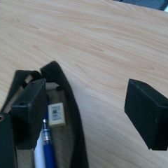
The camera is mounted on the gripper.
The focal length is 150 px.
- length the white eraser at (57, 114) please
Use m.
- 0.035m
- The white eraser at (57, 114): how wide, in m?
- 0.022m
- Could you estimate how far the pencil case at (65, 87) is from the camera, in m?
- 0.176m
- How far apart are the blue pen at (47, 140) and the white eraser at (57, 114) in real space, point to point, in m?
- 0.039m
